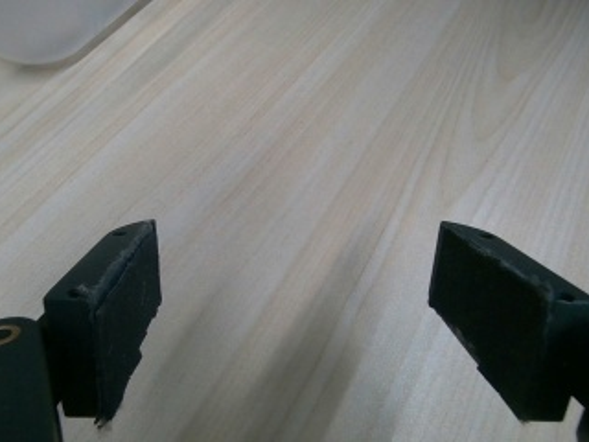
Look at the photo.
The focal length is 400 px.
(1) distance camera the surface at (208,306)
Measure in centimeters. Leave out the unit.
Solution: 12.8
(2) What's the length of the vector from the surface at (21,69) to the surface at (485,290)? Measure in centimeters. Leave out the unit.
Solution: 18.2
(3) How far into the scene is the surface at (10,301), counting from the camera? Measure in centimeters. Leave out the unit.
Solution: 11.7
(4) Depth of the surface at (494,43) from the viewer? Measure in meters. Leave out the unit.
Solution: 0.210
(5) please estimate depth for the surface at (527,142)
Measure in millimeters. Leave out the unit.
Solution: 184
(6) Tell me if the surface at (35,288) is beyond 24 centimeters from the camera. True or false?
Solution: false
